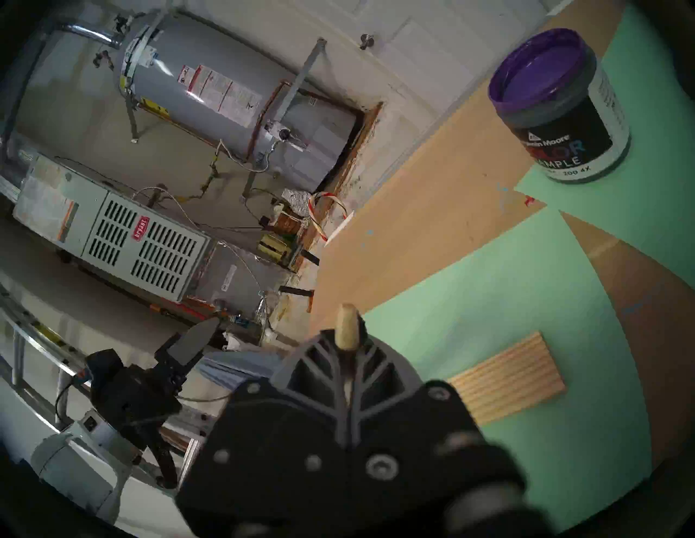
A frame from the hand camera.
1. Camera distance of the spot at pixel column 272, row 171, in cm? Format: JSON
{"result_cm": 161.6}
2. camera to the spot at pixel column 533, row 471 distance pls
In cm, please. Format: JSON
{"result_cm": 10.5}
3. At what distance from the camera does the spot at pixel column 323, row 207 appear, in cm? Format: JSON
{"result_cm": 145.4}
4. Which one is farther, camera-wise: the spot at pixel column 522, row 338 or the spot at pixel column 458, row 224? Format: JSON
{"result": "spot at pixel column 458, row 224"}
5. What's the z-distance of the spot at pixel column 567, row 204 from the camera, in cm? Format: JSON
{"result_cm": 15.6}
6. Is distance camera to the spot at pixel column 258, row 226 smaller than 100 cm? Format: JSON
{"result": false}
